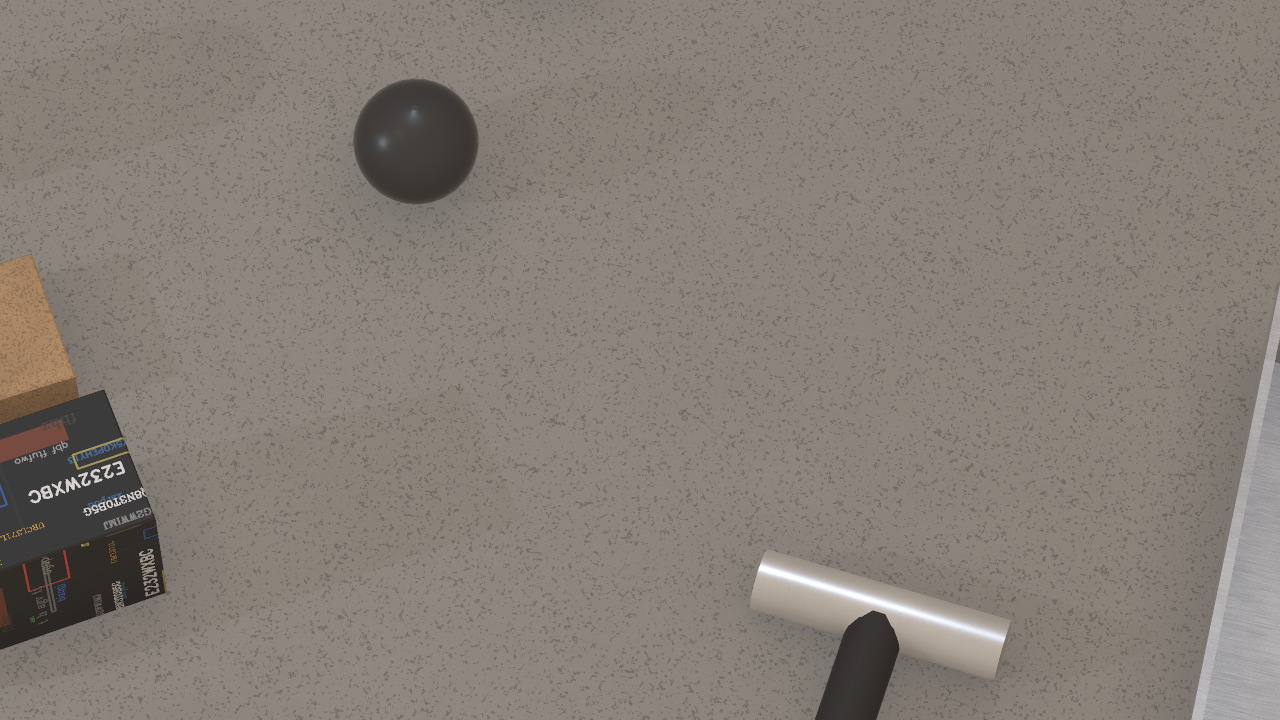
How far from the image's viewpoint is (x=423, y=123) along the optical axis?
216.1 cm

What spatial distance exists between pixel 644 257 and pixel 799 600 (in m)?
0.20

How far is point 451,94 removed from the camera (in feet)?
7.15

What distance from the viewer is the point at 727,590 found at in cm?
211.0

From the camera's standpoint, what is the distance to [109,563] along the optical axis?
6.768 ft

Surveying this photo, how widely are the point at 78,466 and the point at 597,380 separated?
0.806 ft

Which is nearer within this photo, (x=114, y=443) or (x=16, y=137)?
(x=114, y=443)

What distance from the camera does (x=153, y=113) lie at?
2228 millimetres

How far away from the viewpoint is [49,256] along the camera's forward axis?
2189 mm

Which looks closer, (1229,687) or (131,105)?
(1229,687)

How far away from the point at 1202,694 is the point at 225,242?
50.3cm

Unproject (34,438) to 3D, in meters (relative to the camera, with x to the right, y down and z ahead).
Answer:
(-0.258, 0.033, 2.063)

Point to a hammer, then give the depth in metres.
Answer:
(875,629), 2.073 metres

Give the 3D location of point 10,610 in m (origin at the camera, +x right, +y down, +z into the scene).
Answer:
(-0.268, 0.107, 2.064)

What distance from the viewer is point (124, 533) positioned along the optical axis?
2.05 metres

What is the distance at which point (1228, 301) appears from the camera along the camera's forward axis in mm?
2186

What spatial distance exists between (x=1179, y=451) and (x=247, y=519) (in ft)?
1.35
